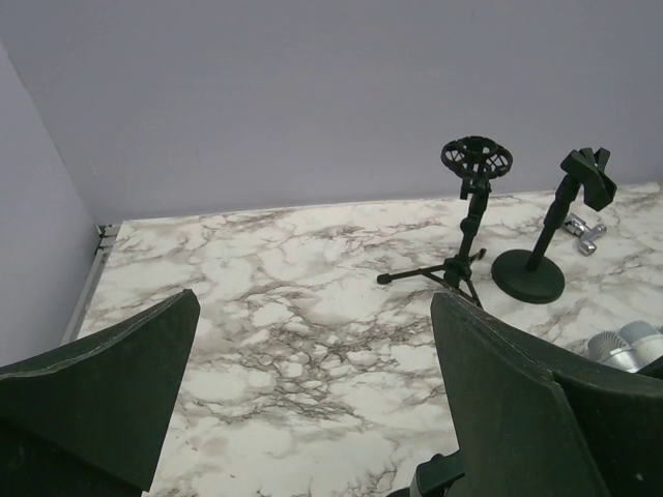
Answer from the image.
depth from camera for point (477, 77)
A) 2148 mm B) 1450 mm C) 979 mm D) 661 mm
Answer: D
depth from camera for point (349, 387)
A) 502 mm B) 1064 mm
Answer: A
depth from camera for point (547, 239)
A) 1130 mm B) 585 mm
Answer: B
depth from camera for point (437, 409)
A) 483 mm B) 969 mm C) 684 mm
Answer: A
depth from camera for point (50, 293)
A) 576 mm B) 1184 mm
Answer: A
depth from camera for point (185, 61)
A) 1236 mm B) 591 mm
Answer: B
